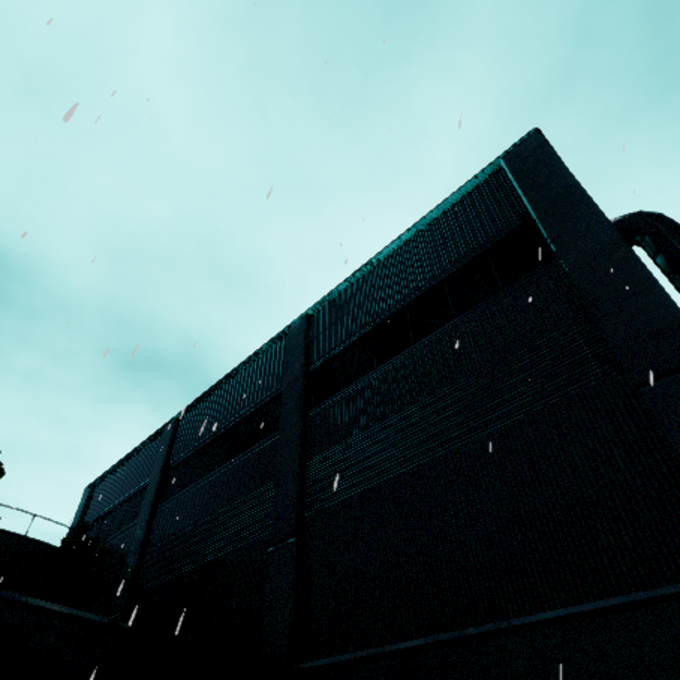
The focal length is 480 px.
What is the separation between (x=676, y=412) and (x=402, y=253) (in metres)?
8.41

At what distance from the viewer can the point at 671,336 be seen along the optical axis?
7120 mm

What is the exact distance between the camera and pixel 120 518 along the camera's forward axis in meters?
19.0

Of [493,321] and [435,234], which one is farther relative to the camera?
[435,234]

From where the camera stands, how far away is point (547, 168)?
1094cm

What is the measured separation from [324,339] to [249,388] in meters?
3.70

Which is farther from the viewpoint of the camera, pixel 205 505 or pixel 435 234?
pixel 205 505

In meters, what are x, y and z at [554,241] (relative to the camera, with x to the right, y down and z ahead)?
(4.08, -1.87, 9.63)

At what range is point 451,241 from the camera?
12418 mm

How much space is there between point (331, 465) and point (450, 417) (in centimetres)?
320

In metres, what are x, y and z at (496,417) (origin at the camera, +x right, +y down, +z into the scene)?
(2.73, 1.36, 8.67)

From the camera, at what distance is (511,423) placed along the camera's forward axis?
8.40 meters

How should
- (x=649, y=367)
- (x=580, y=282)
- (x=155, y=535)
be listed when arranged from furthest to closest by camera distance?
(x=155, y=535) → (x=580, y=282) → (x=649, y=367)

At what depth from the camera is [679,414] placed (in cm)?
651

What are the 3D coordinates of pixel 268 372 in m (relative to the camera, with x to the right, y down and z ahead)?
(-2.40, 1.09, 15.95)

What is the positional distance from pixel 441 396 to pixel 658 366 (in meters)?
3.76

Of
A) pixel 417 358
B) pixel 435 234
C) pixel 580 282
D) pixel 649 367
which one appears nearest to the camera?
pixel 649 367

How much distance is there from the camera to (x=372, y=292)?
1387cm

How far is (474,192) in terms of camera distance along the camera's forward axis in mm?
12858

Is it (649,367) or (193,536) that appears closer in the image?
(649,367)

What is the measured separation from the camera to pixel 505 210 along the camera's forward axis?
11.6 m

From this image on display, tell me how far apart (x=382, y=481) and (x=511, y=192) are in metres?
7.33

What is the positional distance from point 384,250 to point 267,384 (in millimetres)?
5625
